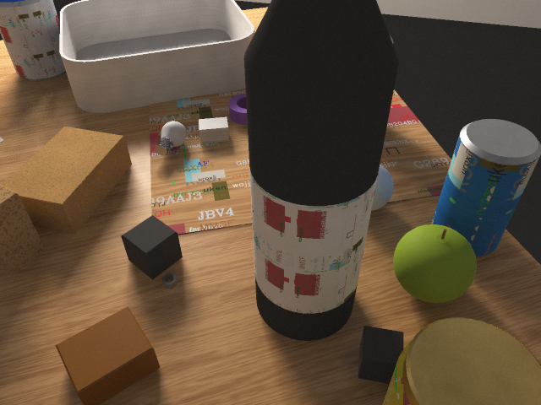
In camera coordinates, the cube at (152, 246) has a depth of 422 mm.
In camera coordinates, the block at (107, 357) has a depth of 348 mm.
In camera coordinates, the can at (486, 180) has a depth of 392 mm.
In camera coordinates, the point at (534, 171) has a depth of 1973 mm.
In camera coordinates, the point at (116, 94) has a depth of 652 mm.
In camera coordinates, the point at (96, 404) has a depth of 349 mm.
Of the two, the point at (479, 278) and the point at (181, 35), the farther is the point at (181, 35).
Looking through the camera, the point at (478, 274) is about 442 mm away.
